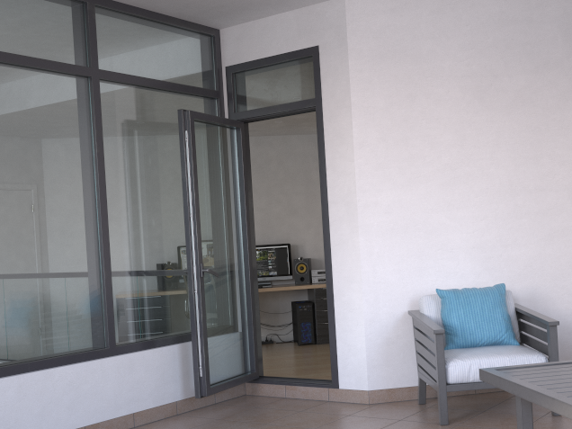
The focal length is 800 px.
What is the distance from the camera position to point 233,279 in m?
6.07

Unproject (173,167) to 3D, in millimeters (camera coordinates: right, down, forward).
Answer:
(-826, -341, 5941)

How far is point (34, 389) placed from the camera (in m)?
4.81

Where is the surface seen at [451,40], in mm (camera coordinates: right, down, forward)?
(1205, -1259, 5790)

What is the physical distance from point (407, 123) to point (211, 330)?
205 cm

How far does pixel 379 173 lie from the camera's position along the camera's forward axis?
5.68m

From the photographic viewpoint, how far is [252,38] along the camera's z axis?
6.22 m

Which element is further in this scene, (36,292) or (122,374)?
(122,374)

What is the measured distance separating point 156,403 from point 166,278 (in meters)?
0.89

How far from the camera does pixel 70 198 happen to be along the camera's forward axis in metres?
5.20

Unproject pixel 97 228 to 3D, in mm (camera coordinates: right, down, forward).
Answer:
(-1240, 98, 5345)

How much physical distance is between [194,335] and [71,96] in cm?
180

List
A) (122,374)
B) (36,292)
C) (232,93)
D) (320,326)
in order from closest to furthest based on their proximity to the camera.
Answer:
1. (36,292)
2. (122,374)
3. (232,93)
4. (320,326)

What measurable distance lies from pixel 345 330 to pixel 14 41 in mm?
2885

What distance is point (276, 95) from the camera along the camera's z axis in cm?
611

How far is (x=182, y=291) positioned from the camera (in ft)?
19.4

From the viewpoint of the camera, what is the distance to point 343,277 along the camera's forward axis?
5.72 metres

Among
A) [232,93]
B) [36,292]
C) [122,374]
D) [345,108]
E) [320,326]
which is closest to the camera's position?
[36,292]

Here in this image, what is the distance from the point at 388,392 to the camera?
5613 mm

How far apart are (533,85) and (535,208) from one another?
0.91 m

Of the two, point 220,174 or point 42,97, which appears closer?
point 42,97

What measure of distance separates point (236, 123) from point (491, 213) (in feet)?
6.70

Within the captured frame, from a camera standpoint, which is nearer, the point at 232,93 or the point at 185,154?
the point at 185,154
